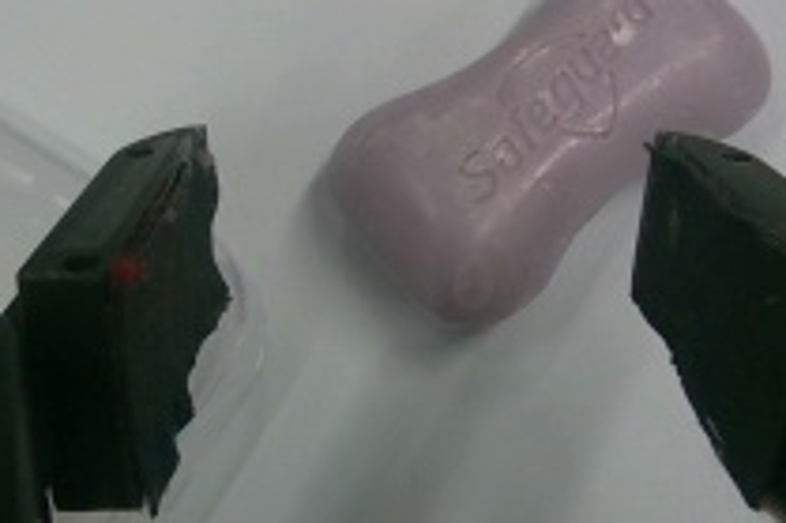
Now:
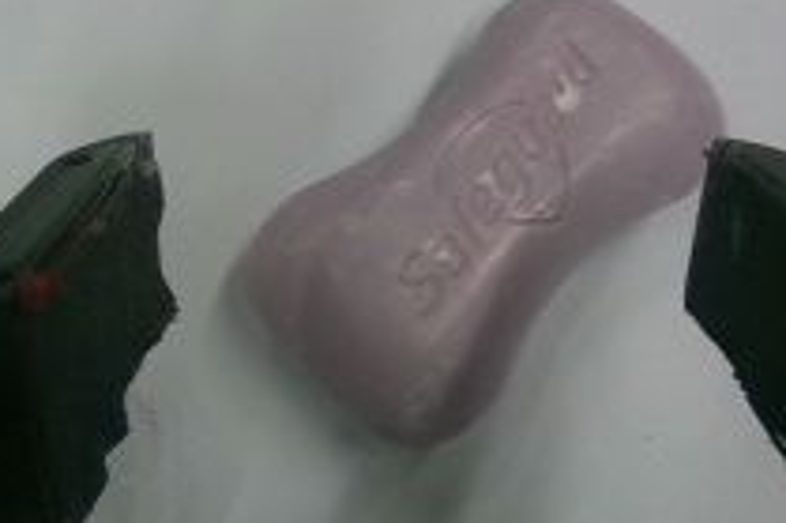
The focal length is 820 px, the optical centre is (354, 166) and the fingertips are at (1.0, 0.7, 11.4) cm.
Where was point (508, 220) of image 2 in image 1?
[562, 131]
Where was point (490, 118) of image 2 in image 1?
[553, 46]
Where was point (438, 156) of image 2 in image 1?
[503, 74]
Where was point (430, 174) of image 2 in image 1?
[495, 89]
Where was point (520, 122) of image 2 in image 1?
[579, 51]
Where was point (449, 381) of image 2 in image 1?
[499, 262]
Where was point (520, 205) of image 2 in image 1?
[573, 119]
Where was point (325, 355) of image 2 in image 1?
[389, 233]
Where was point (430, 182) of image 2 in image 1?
[494, 95]
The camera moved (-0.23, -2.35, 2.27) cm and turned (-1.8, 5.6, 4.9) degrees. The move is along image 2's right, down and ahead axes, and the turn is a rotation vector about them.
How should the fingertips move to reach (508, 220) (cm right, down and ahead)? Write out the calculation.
Same point in image 1: (562, 131)
Lens distortion: small
Corrected for the turn = (562, 131) rotated by (1.8, -5.6, -4.9) degrees = (474, 92)
Parallax in y = 92 - 220 = -128 px
Pixels from centre = 92 - 166 = -74 px
Depth = (focal length * move down - pixels from centre * move ahead) / parallax = (820 * (-2.35) - (-74) * 2.27) / (-128) = (-1927 - (-167.98)) / (-128) = -1759.02 / (-128) = 13.7 cm
Right of the camera = (x - centre x) * depth / focal length = (508 - 354) * 13.7 / 820 = 2.6 cm
Down from the camera = (y - centre y) * depth / focal length = (220 - 166) * 13.7 / 820 = 0.9 cm
Offset = (right, down, depth) - fingertips = (2.6, 0.9, 13.7) - (1.0, 0.7, 11.4) = (1.6, 0.2, 2.3) cm
Between the fingers? no
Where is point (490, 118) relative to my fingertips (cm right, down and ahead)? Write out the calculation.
Same point in image 1: (553, 46)
Lens distortion: small
Corrected for the turn = (553, 46) rotated by (1.8, -5.6, -4.9) degrees = (459, 9)
Parallax in y = 9 - 118 = -109 px
Pixels from centre = 9 - 166 = -157 px
Depth = (focal length * move down - pixels from centre * move ahead) / parallax = (820 * (-2.35) - (-157) * 2.27) / (-109) = (-1927 - (-356.39)) / (-109) = -1570.61 / (-109) = 14.4 cm
Right of the camera = (x - centre x) * depth / focal length = (490 - 354) * 14.4 / 820 = 2.4 cm
Down from the camera = (y - centre y) * depth / focal length = (118 - 166) * 14.4 / 820 = -0.8 cm
Offset = (right, down, depth) - fingertips = (2.4, -0.8, 14.4) - (1.0, 0.7, 11.4) = (1.4, -1.5, 3.0) cm
Between the fingers? no
